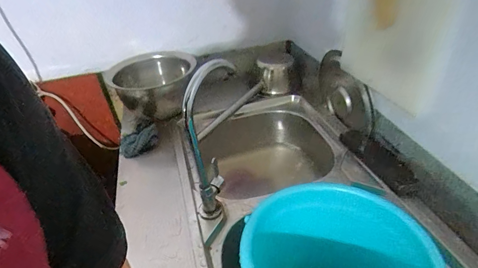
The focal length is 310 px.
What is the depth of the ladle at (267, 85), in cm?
98.1
